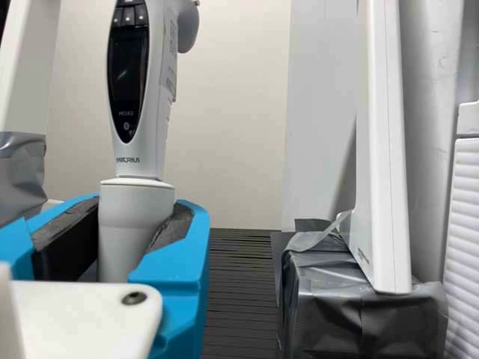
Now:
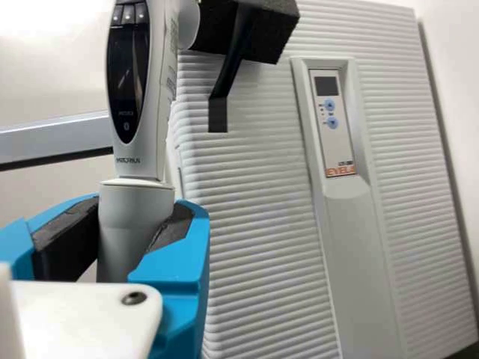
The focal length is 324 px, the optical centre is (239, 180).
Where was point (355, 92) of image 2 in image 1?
out of view
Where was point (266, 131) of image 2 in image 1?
out of view
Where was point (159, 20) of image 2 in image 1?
moved
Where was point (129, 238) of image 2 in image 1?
moved
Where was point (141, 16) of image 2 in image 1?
moved
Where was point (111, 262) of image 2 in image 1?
on the gripper
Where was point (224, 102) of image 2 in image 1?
out of view
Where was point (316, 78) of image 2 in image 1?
out of view
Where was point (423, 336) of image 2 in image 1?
out of view
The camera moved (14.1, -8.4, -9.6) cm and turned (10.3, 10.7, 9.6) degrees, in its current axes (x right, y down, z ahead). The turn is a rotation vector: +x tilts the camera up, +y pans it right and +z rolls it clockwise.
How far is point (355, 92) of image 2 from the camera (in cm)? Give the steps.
Same point in image 1: out of view, so can't triangulate
Estimated depth ≈ 36.1 cm
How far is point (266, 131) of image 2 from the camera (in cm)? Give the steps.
Same point in image 1: out of view, so can't triangulate
Estimated depth ≈ 32.6 cm
